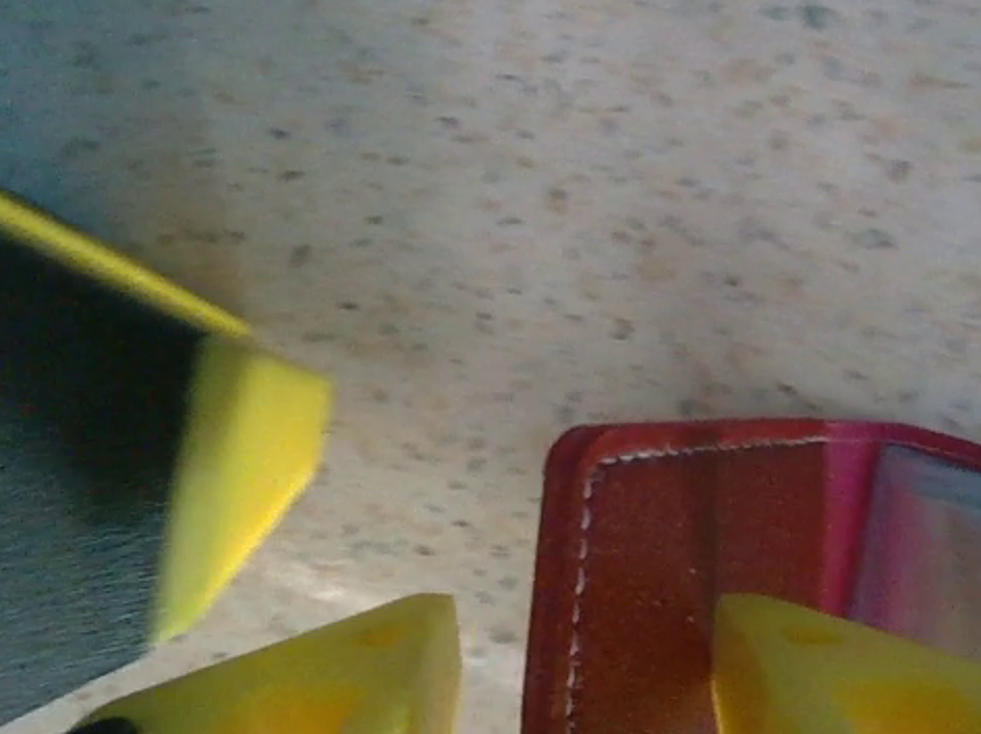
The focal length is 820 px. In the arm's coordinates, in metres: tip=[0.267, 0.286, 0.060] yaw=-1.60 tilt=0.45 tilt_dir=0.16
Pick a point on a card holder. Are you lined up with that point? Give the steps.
Card holder: at (675, 552)
Going straight down, the gripper lands at: (585, 633)
Error right in the image ≈ 0.011 m
Error up in the image ≈ 0.005 m
Image right, in the arm's axes = (cos(yaw), sin(yaw)) = (cos(-1.60), sin(-1.60)) = (-0.029, -1.000)
Image up, in the arm's axes = (-sin(yaw), cos(yaw)) = (1.000, -0.029)
Move = error right * image right + error up * image up = 0.011 * (-0.029, -1.000) + 0.005 * (1.000, -0.029) = (0.005, -0.011) m
New position = tip + move = (0.267, 0.286) + (0.005, -0.011) = (0.272, 0.275) m
Length of the move = sqrt(0.005^2 + (-0.011)^2) = 0.012 m
Lined up (within 0.02 m)? 0.012 < 0.02, so yes
